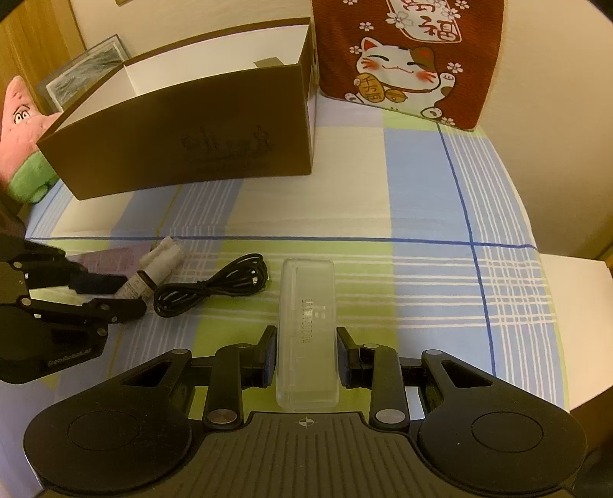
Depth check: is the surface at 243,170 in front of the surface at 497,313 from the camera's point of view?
No.

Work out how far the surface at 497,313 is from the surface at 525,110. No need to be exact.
Looks like 64 centimeters.

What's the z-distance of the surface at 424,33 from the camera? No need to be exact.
Depth: 23 centimeters.

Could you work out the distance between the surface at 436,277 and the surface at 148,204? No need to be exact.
Roughly 30 centimeters in a straight line.

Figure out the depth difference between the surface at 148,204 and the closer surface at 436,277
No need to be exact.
Depth difference is 7 centimeters.

